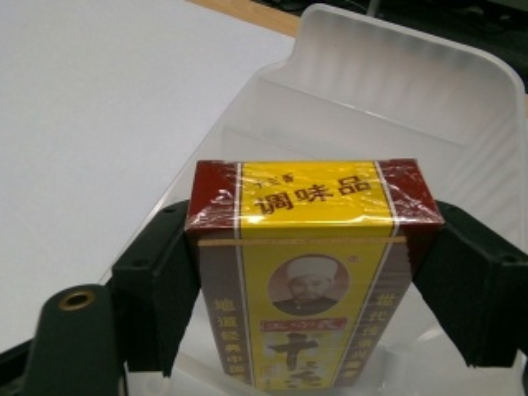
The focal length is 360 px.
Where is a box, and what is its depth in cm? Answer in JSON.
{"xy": [312, 231], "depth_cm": 7.9}
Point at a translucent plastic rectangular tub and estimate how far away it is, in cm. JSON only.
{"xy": [383, 91], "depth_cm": 23.2}
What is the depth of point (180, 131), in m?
0.27
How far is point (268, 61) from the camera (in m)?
0.33
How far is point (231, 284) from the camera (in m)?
0.09
